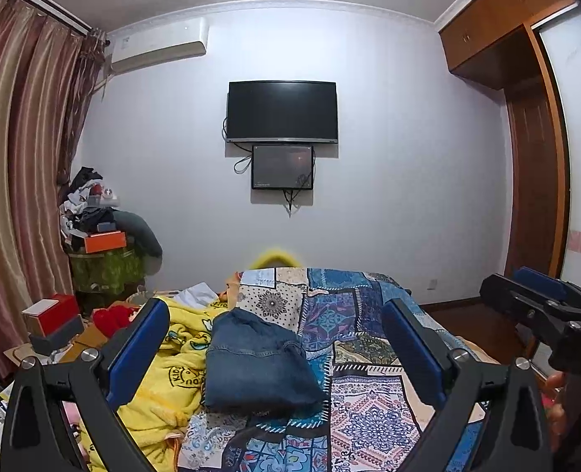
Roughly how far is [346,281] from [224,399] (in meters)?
0.723

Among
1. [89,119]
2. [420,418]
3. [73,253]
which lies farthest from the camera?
[89,119]

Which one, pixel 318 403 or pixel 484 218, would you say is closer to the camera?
pixel 318 403

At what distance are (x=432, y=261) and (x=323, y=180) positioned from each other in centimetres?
109.2

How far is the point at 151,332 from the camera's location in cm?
9.7

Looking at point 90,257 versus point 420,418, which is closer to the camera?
point 420,418

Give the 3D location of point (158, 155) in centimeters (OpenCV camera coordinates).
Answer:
(-95.5, -58.2, 161.5)

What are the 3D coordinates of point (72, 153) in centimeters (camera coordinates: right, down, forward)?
(-174.0, -66.0, 142.0)

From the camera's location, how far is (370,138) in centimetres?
165.0

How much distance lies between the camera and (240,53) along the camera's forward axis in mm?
1508

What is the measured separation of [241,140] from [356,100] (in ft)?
2.828

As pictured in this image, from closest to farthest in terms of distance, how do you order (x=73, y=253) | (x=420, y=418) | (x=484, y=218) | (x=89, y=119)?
(x=420, y=418), (x=73, y=253), (x=89, y=119), (x=484, y=218)

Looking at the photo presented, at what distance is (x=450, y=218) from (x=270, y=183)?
4.734 ft

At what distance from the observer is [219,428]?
0.386 meters

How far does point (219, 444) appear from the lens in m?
0.351

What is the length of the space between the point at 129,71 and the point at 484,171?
3.152 meters

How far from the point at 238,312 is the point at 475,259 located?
7.092ft

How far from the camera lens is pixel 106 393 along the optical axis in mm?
60

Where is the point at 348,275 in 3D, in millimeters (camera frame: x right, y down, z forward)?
(249, 169, 1071)

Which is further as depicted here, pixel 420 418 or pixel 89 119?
pixel 89 119

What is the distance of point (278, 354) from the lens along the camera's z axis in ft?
1.726

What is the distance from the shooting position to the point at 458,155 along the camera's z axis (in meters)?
1.687

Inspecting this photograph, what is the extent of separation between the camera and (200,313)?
0.716 meters
